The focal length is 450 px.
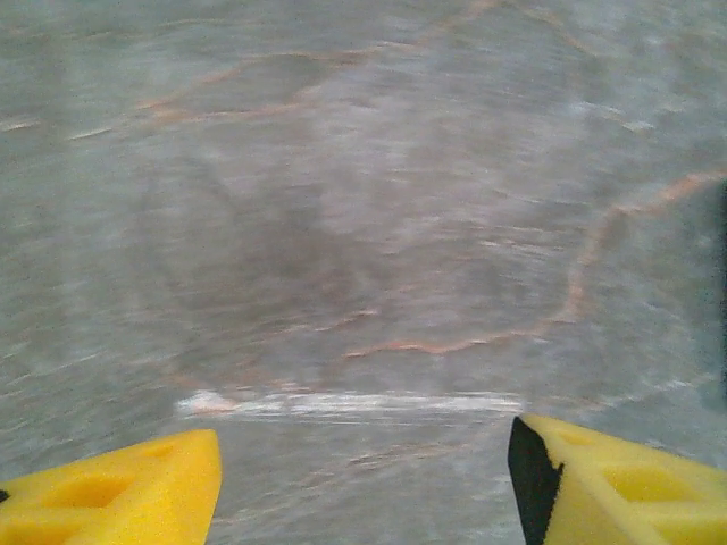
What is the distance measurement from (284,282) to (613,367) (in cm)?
14.0

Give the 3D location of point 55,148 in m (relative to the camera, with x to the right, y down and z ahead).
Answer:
(-0.095, -0.039, 0.139)

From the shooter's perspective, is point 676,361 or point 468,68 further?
point 676,361

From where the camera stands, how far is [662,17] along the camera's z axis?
6.62 inches

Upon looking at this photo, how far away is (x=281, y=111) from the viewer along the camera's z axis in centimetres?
14.9

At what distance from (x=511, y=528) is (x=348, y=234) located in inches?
5.59

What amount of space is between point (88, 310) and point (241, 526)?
0.10 meters

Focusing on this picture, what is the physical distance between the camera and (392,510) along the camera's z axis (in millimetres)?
176

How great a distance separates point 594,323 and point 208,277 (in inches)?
5.94

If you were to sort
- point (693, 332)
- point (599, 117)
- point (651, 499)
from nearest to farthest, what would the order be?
point (651, 499)
point (599, 117)
point (693, 332)

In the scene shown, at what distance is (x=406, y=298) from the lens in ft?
0.54

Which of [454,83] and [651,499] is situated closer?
[651,499]

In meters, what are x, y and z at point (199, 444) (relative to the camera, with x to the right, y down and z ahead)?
(-0.030, 0.032, 0.084)

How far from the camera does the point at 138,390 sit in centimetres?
15.3

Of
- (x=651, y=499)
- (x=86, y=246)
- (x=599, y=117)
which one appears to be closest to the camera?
(x=651, y=499)

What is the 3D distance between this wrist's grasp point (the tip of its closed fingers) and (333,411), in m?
0.07

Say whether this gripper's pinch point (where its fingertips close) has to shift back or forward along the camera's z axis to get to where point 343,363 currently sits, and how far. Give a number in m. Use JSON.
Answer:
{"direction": "forward", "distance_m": 0.071}

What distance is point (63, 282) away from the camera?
0.14 metres

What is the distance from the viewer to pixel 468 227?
6.52 inches

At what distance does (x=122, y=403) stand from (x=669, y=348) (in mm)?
217

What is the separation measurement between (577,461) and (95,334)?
0.478 feet

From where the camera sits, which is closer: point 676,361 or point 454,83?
point 454,83

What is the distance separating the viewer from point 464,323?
0.17m

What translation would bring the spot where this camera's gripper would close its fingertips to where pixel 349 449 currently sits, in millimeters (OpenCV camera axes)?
(-4, 32, 76)

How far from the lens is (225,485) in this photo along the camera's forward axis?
0.534 feet

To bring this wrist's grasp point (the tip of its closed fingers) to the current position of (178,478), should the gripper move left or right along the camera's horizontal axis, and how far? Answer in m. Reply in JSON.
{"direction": "left", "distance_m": 0.032}

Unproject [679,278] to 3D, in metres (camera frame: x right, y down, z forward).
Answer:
(0.134, 0.002, 0.184)
